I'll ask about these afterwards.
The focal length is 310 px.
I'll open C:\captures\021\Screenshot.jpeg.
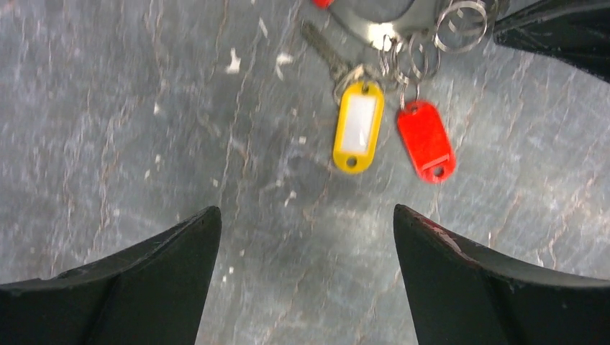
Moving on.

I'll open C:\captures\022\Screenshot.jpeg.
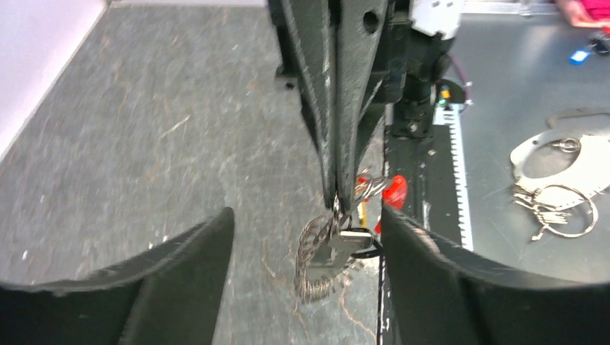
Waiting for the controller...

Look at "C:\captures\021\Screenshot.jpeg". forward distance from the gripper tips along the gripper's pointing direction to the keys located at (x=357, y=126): 1.6 inches.
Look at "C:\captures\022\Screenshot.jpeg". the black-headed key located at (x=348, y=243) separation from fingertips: 1.1 inches.
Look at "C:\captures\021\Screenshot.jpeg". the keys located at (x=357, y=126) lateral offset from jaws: 1.1 inches to the right.
